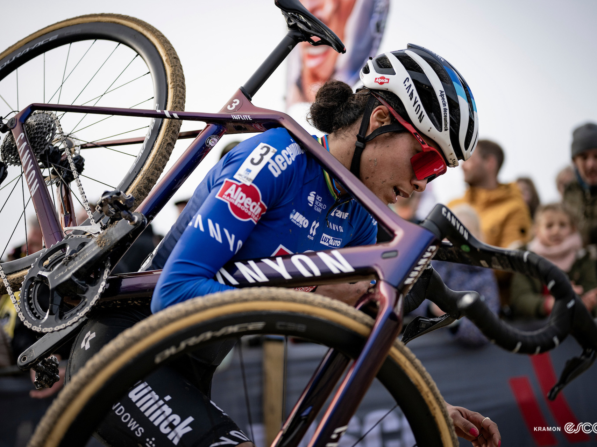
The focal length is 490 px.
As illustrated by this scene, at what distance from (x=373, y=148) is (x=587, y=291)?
13.2ft

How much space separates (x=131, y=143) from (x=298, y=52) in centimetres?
389

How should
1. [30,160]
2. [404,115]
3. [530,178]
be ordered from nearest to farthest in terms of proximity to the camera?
[404,115]
[30,160]
[530,178]

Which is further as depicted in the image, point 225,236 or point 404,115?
point 404,115

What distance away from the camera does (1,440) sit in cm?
384

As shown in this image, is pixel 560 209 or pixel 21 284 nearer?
pixel 21 284

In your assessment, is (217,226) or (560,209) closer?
(217,226)

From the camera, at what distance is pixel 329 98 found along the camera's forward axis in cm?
204

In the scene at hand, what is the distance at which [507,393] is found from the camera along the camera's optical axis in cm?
453

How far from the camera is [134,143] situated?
8.55 feet

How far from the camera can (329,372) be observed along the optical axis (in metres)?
1.39

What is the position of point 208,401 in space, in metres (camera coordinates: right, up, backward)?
(-0.29, -0.57, -1.57)

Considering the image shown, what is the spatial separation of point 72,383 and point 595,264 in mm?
5350

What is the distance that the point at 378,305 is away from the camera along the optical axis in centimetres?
136

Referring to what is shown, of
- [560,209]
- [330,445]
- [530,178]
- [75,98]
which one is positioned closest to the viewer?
[330,445]

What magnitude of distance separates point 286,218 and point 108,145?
138 cm

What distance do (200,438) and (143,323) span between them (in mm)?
475

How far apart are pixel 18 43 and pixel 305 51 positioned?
3.84 meters

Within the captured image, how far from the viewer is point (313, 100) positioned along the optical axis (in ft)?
7.24

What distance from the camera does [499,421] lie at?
14.8 ft

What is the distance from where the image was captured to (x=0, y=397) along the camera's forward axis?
3958 mm

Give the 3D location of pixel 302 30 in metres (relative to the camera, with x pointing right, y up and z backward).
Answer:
(0.02, 0.89, -2.25)

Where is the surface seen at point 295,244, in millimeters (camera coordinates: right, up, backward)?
(-11, -77, -1759)
